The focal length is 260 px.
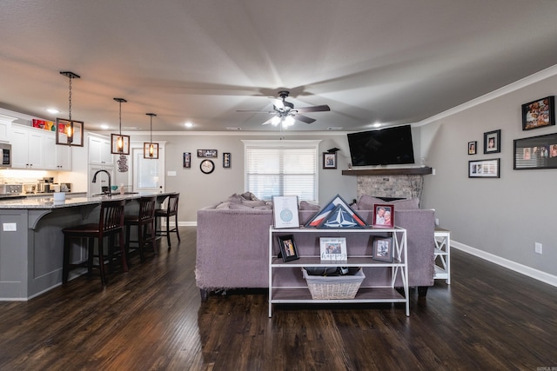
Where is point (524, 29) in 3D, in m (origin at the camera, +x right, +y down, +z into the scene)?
(2.08, -1.31, 2.23)

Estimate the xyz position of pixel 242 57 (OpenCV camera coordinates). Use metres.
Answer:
(-0.37, -1.32, 2.72)

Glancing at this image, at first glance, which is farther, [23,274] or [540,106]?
[540,106]

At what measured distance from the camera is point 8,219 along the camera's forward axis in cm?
260

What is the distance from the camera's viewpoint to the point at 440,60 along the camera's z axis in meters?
2.80

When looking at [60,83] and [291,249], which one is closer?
[291,249]

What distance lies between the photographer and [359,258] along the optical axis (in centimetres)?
252

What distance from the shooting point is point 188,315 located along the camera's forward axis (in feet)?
7.72

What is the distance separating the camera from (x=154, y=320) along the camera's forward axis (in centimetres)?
226

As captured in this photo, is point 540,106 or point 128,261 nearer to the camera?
point 540,106

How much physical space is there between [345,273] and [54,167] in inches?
253

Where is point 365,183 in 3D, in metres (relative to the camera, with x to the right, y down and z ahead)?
(2.14, -0.04, 6.55)

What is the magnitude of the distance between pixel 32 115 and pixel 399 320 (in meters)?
7.10

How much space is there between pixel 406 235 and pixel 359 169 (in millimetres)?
4001

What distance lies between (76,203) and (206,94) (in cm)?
214

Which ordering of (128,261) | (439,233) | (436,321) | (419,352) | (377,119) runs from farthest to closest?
(377,119), (128,261), (439,233), (436,321), (419,352)

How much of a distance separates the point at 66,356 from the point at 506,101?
214 inches

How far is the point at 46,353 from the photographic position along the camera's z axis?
70.9 inches

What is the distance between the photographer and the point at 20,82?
11.3ft

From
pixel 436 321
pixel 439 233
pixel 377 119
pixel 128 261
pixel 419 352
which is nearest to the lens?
pixel 419 352

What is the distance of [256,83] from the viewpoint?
11.3ft

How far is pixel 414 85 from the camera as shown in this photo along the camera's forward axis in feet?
11.6

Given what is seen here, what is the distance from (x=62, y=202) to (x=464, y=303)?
428cm
